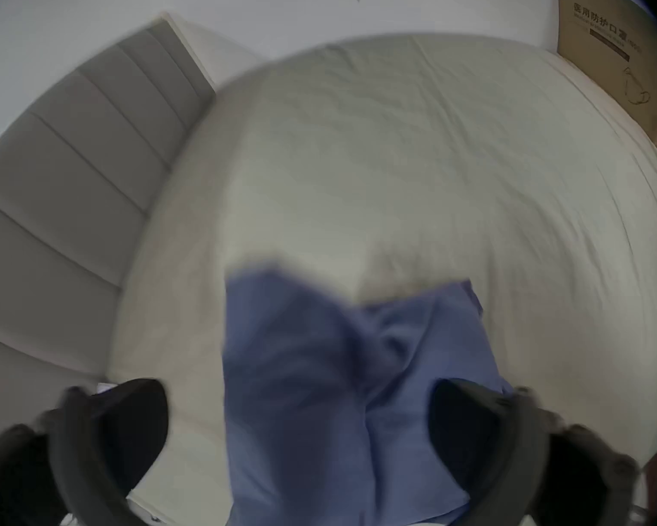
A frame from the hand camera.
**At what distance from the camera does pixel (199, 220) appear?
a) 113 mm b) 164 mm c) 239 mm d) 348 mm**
d

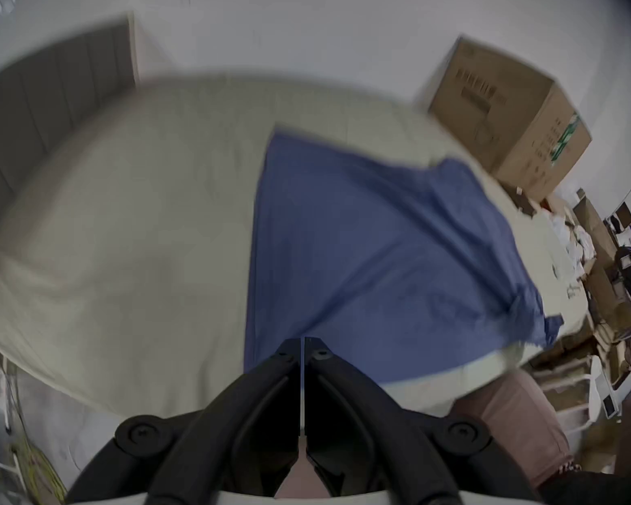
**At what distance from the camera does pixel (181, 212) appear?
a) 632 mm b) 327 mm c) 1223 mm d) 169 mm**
b

